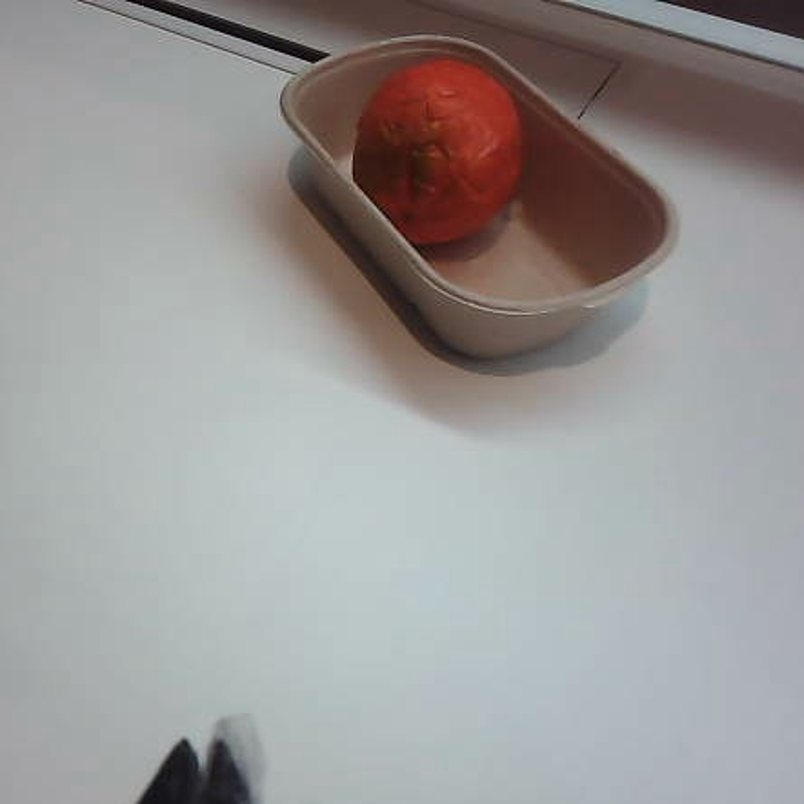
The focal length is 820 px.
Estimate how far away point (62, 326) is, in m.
0.366
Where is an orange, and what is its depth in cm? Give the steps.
Pixel: (437, 148)
Endpoints: (380, 86), (503, 209)
Apparent size = √((503 - 380)² + (209 - 86)²) = 174 px
Real size ≈ 7.5 cm
Distance from the camera = focal length × real size / apparent size = 820 × 7.5 / 174 = 35.3 cm
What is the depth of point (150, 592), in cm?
28.9
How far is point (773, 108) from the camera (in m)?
0.458
